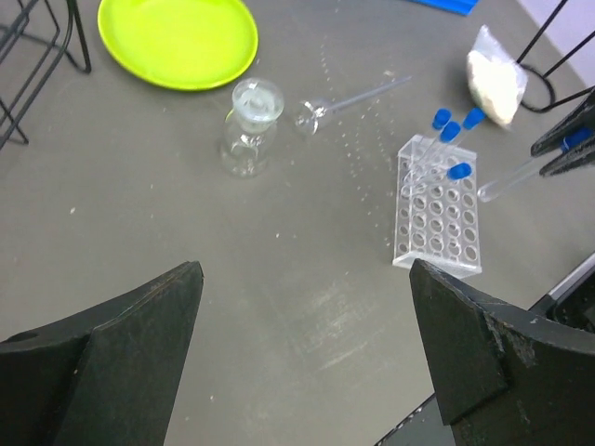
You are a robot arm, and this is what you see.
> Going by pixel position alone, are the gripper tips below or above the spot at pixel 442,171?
below
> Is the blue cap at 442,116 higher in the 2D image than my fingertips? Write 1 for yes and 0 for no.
1
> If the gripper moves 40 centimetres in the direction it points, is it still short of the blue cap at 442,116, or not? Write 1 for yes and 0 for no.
0
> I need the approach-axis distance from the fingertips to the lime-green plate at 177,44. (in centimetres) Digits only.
29.1
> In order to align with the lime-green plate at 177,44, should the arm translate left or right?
left
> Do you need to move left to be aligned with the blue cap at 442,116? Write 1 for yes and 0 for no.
0
